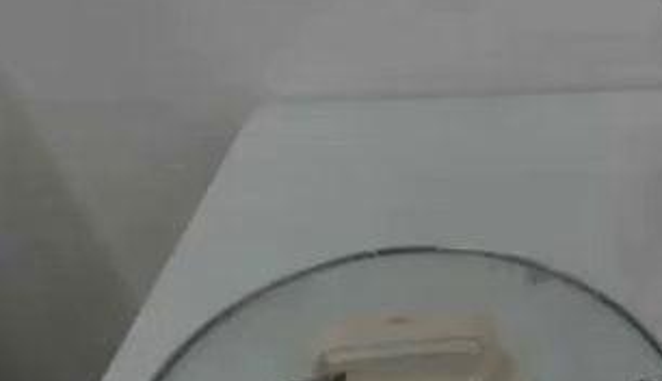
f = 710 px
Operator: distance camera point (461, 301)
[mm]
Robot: Approximately 408 mm.
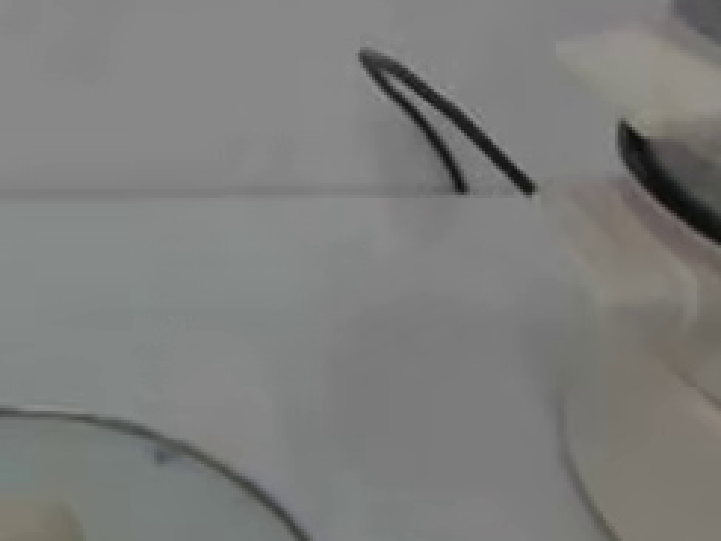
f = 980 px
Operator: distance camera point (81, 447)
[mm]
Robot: Approximately 416 mm.
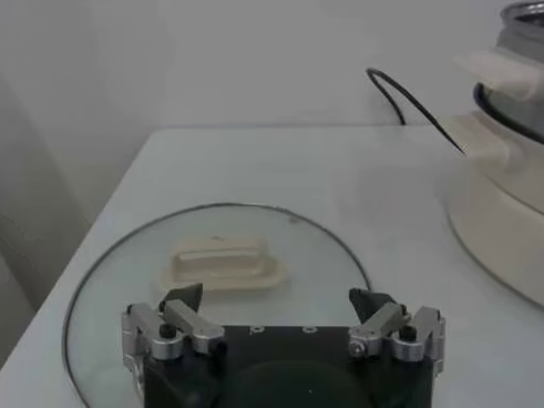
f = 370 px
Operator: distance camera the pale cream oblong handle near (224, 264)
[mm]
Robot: Approximately 312 mm.
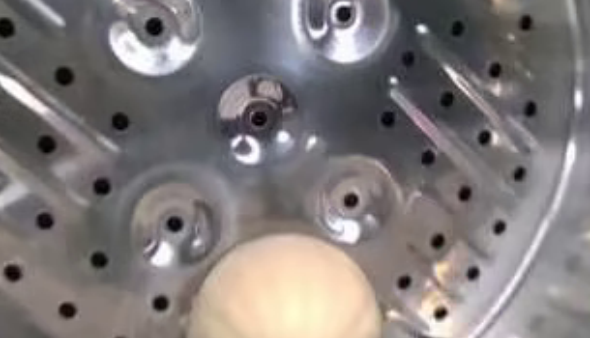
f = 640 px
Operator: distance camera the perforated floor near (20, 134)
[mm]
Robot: Approximately 222 mm.
